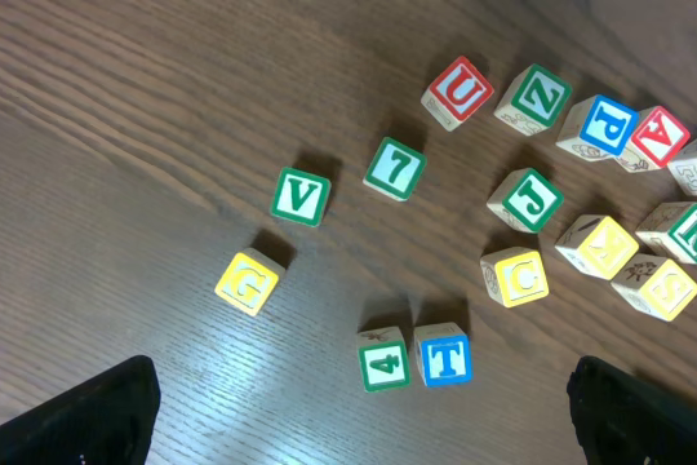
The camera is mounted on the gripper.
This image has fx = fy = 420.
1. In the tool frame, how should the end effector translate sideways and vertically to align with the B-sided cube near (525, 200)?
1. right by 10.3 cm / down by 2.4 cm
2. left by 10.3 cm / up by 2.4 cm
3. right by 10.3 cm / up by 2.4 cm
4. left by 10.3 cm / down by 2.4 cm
1
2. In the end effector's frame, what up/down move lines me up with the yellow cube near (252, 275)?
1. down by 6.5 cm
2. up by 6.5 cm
1
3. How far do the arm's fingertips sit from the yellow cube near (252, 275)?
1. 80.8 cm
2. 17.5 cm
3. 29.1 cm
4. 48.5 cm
2
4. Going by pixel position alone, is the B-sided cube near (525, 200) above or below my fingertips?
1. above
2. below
1
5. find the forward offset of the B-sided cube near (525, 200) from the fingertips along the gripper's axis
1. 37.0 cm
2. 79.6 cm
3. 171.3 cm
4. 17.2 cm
4
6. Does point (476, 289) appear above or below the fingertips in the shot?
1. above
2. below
1
